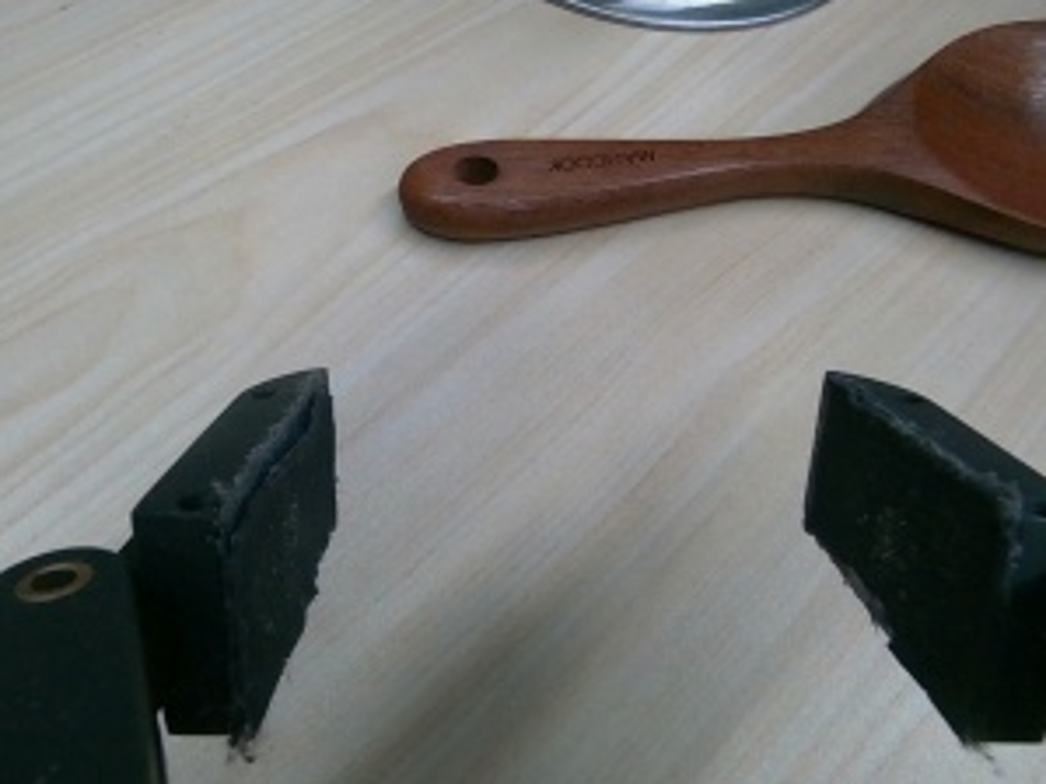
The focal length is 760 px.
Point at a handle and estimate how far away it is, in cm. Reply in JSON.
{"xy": [484, 190], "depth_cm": 16.8}
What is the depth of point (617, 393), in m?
0.162
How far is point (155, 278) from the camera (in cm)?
16.8
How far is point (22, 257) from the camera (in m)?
0.169
